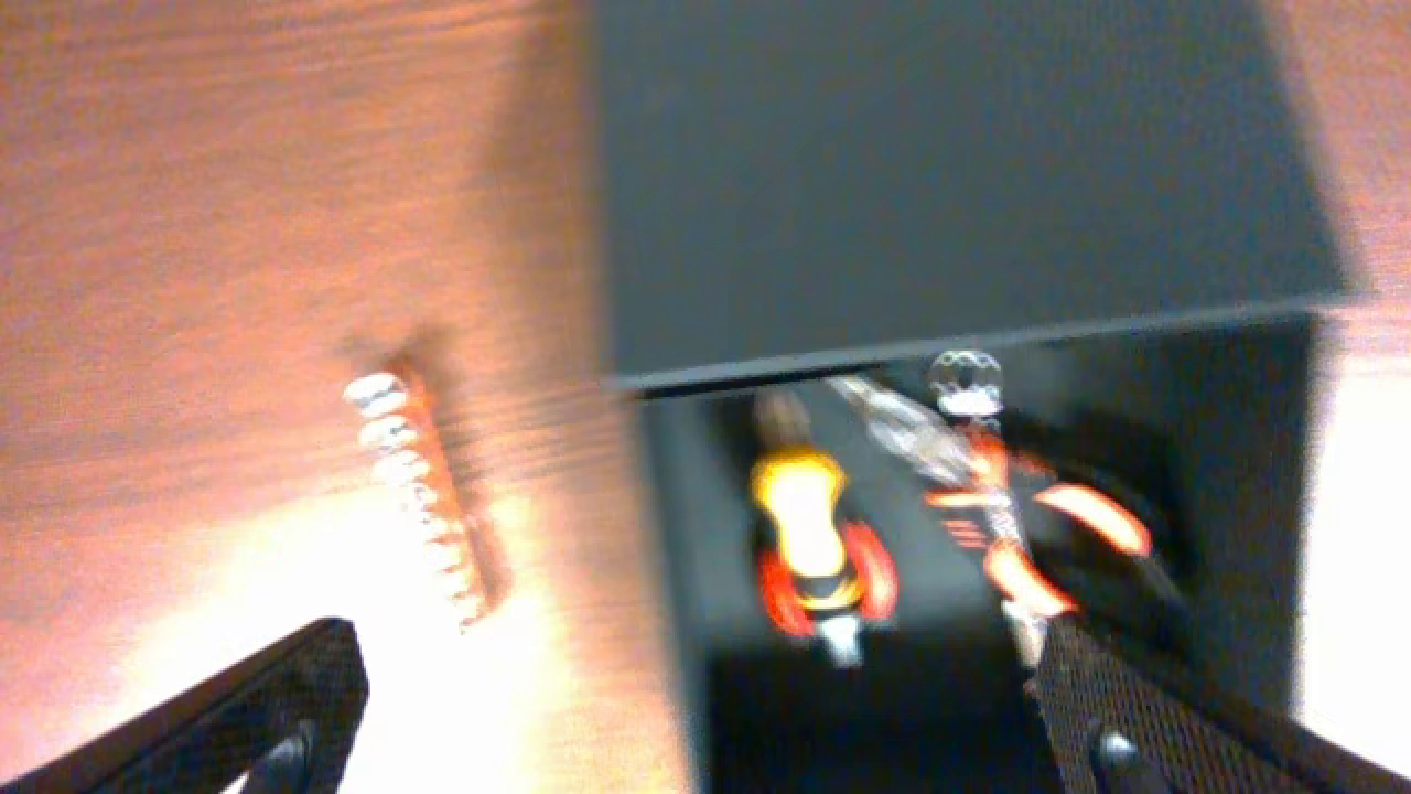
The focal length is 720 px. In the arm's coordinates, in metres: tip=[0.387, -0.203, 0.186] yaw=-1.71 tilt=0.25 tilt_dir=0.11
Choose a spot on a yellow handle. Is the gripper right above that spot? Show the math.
Yellow handle: pixel (796, 477)
Where the gripper would land: (736, 379)
Offset right in the picture ≈ 0.023 m
Offset up in the picture ≈ -0.025 m
Picture right, in the arm's axes = (cos(yaw), sin(yaw)) = (cos(-1.71), sin(-1.71)) = (-0.139, -0.990)
Picture up, in the arm's axes = (-sin(yaw), cos(yaw)) = (0.990, -0.139)
Move = offset right × picture right + offset up × picture up = 0.023 × (-0.139, -0.990) + (-0.025) × (0.990, -0.139) = (-0.028, -0.019) m
Target = tip + move = (0.387, -0.203) + (-0.028, -0.019) = (0.359, -0.222) m
Length of the move = √((-0.028)² + (-0.019)²) = 0.034 m
Lined up (within 0.02 m)? 0.034 ≥ 0.02, so no
